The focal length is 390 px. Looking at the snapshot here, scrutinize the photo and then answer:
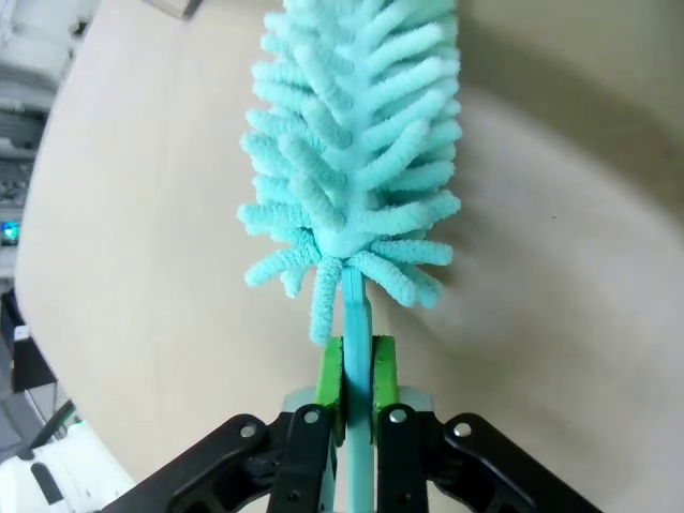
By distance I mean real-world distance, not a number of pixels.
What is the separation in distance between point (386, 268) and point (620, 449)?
6.27 inches

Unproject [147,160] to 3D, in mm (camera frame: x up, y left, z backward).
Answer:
(72, 145, -258)

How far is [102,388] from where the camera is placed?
0.988 feet

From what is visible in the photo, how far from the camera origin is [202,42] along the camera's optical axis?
234mm

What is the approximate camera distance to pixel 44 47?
1684 millimetres

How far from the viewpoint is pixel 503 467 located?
0.076m

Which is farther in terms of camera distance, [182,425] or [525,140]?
[182,425]

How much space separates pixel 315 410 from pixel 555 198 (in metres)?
0.135

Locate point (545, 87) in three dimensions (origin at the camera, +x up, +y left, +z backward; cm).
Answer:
(8.0, -9.5, -15.2)

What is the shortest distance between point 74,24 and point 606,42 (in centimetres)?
290.1

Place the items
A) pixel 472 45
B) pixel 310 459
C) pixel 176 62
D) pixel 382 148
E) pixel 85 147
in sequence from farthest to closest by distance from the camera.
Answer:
pixel 85 147
pixel 176 62
pixel 472 45
pixel 382 148
pixel 310 459

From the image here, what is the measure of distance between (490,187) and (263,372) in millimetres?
162

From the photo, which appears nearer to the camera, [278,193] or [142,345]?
[278,193]

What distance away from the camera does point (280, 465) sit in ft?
0.265

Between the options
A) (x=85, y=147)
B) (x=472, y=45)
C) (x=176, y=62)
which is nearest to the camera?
(x=472, y=45)

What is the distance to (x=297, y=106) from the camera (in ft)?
0.388

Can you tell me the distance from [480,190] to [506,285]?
4.5cm

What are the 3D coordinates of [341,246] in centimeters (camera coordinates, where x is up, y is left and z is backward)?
(0.3, 0.0, -11.4)

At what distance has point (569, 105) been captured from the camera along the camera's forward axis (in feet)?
0.486

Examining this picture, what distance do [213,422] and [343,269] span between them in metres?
0.190

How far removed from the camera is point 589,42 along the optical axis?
140 mm

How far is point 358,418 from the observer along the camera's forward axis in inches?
4.78

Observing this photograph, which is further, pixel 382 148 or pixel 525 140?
pixel 525 140
